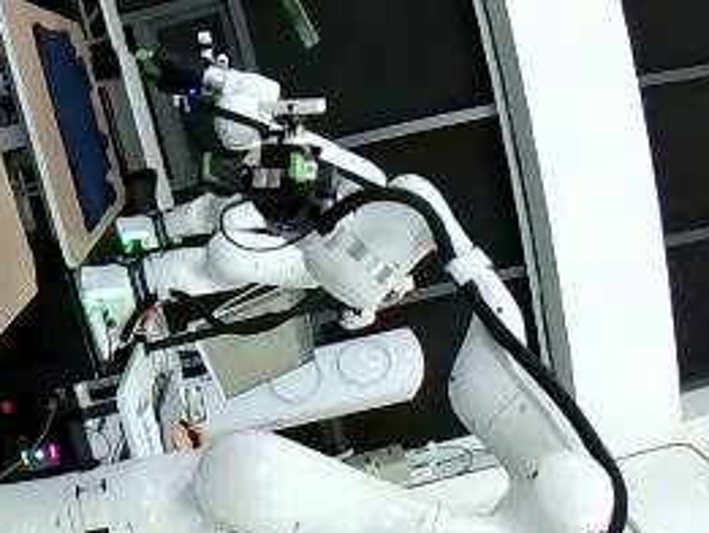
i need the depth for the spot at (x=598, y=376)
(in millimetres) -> approx. 5115 mm
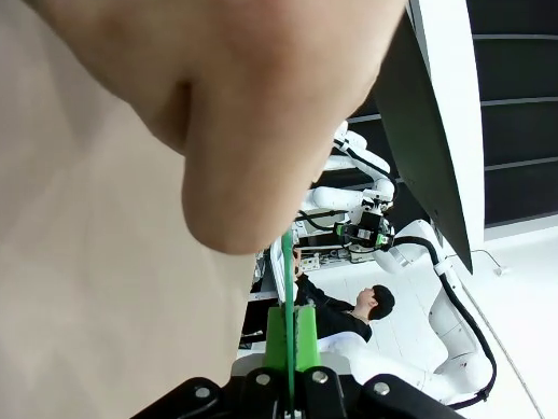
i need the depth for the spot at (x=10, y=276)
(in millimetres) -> approx. 199 mm
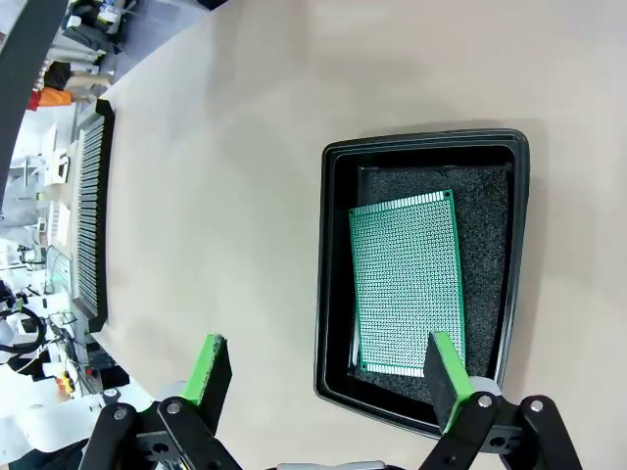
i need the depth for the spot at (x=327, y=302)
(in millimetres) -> approx. 246 mm
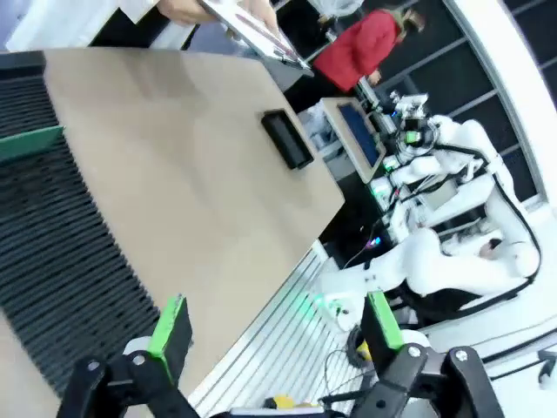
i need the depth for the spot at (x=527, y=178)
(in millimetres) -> approx. 3727 mm
